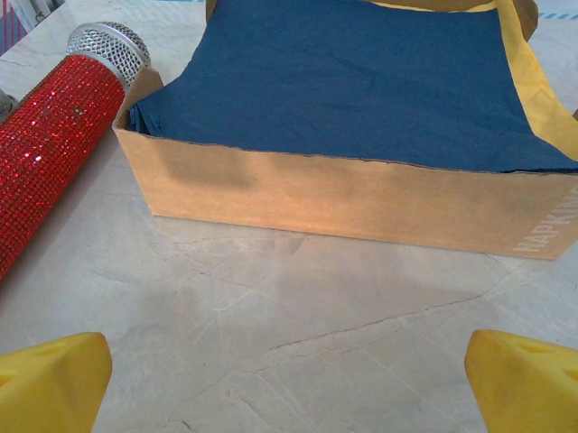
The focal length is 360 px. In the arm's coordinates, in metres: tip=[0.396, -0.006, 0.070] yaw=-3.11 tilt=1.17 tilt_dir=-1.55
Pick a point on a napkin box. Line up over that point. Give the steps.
Napkin box: at (343, 195)
Where the gripper would land: (282, 402)
Offset right in the image ≈ 0.025 m
Offset up in the image ≈ 0.071 m
Image right, in the arm's axes = (cos(yaw), sin(yaw)) = (cos(-3.11), sin(-3.11)) = (-1.000, -0.032)
Image up, in the arm's axes = (-sin(yaw), cos(yaw)) = (0.032, -1.000)
Move = offset right * image right + offset up * image up = 0.025 * (-1.000, -0.032) + 0.071 * (0.032, -1.000) = (-0.023, -0.072) m
Target = tip + move = (0.396, -0.006) + (-0.023, -0.072) = (0.373, -0.078) m
Distance to move = sqrt((-0.023)^2 + (-0.072)^2) = 0.076 m
Lined up to begin with (within 0.02 m)? 0.076 >= 0.02, so no
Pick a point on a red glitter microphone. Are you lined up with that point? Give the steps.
Red glitter microphone: at (54, 135)
Where the gripper would land: (282, 402)
Offset right in the image ≈ -0.114 m
Offset up in the image ≈ 0.111 m
Image right, in the arm's axes = (cos(yaw), sin(yaw)) = (cos(-3.11), sin(-3.11)) = (-1.000, -0.032)
Image up, in the arm's axes = (-sin(yaw), cos(yaw)) = (0.032, -1.000)
Move = offset right * image right + offset up * image up = -0.114 * (-1.000, -0.032) + 0.111 * (0.032, -1.000) = (0.118, -0.107) m
Target = tip + move = (0.396, -0.006) + (0.118, -0.107) = (0.514, -0.113) m
Distance to move = sqrt(0.118^2 + (-0.107)^2) = 0.159 m
Lined up (within 0.02 m)? 0.159 >= 0.02, so no
